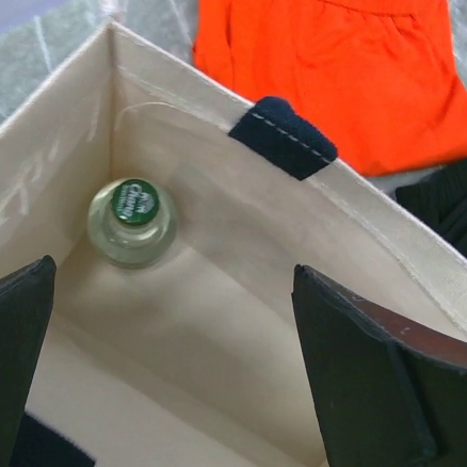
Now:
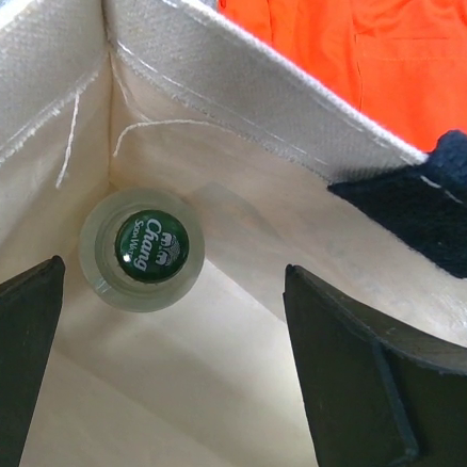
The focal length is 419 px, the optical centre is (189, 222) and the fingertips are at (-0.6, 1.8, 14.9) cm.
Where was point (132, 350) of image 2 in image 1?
[136, 319]
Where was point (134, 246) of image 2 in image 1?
[123, 201]
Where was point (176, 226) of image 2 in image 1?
[150, 188]
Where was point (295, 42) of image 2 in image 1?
[253, 76]
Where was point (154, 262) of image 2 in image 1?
[136, 211]
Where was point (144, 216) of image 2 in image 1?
[128, 182]
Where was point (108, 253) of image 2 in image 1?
[108, 216]
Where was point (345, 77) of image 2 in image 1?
[293, 100]
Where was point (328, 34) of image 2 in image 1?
[278, 70]
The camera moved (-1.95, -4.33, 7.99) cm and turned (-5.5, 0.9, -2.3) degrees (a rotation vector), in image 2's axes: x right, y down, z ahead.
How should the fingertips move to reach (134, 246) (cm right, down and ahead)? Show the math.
Match in image 1: (123, 201)
Lens distortion: small
With the camera's turn undone = (123, 201) rotated by (5.5, -0.9, 2.3) degrees = (117, 157)
Shift in y = 157 - 246 = -89 px
Pixels from centre = 157 - 222 = -65 px
Depth = (focal length × move down - pixels from centre × move ahead) / shift = (419 × (-4.33) - (-65) × 7.99) / (-89) = (-1814.27 - (-519.35)) / (-89) = -1294.92 / (-89) = 14.5 cm
Right of the camera = (x - centre x) × depth / focal length = (134 - 189) × 14.5 / 419 = -1.9 cm
Down from the camera = (y - centre y) × depth / focal length = (246 - 222) × 14.5 / 419 = 0.8 cm
Offset = (right, down, depth) - fingertips = (-1.9, 0.8, 14.5) - (-0.6, 1.8, 14.9) = (-1.3, -1.0, -0.4) cm
Is that point where the fingertips would close? yes
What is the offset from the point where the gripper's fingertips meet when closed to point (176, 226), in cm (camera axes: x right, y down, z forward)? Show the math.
Match in image 1: (150, 188)
Lens distortion: small
With the camera's turn undone = (150, 188) rotated by (5.5, -0.9, 2.3) degrees = (145, 145)
Shift in y = 145 - 226 = -81 px
Pixels from centre = 145 - 222 = -77 px
Depth = (focal length × move down - pixels from centre × move ahead) / shift = (419 × (-4.33) - (-77) × 7.99) / (-81) = (-1814.27 - (-615.23)) / (-81) = -1199.04 / (-81) = 14.8 cm
Right of the camera = (x - centre x) × depth / focal length = (176 - 189) × 14.8 / 419 = -0.5 cm
Down from the camera = (y - centre y) × depth / focal length = (226 - 222) × 14.8 / 419 = 0.1 cm
Offset = (right, down, depth) - fingertips = (-0.5, 0.1, 14.8) - (-0.6, 1.8, 14.9) = (0.1, -1.7, -0.1) cm
Is that point where the fingertips would close? maybe
